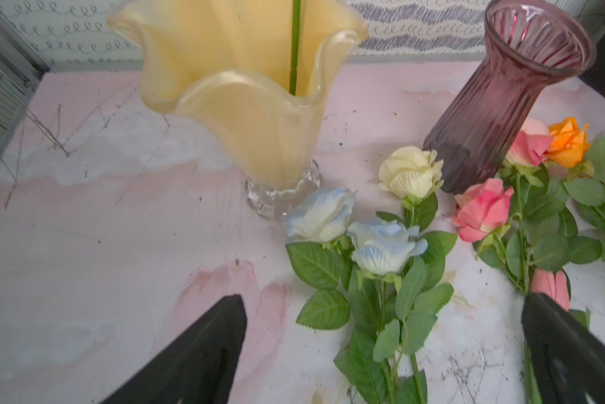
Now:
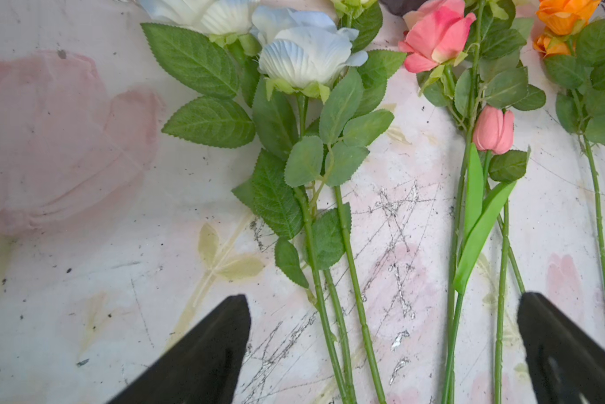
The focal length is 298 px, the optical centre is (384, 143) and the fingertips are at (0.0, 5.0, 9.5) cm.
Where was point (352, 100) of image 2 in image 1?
[418, 280]
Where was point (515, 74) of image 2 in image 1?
[557, 239]
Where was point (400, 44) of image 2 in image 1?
[454, 218]
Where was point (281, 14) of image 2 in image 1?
[367, 228]
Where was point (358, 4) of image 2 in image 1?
[417, 200]
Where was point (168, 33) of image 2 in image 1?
[299, 247]
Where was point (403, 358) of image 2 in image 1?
out of view
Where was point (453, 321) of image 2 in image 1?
out of view
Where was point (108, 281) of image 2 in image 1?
out of view
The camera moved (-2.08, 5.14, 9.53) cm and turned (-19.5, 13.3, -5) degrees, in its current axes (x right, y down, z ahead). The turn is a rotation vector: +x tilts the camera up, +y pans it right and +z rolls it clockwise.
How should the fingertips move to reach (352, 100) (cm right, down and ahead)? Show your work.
In image 1: (418, 280)
Lens distortion: small, but non-square pixels can throw off triangulation
Depth ≈ 22.7 cm
Right of the camera ≈ -2.4 cm
Down from the camera ≈ -3.0 cm
Offset = (right, down, depth) − fingertips = (-2.4, -3.0, 22.7) − (0.0, 5.0, 9.5) = (-2.4, -8.0, 13.2) cm
If I closed now, would that point be between the fingertips? no
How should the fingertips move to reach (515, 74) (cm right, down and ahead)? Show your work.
In image 1: (557, 239)
Lens distortion: small, but non-square pixels can throw off triangulation
Depth ≈ 28.1 cm
Right of the camera ≈ 12.3 cm
Down from the camera ≈ -6.1 cm
Offset = (right, down, depth) − fingertips = (12.3, -6.1, 28.1) − (0.0, 5.0, 9.5) = (12.3, -11.1, 18.6) cm
If I closed now, would that point be between the fingertips? no
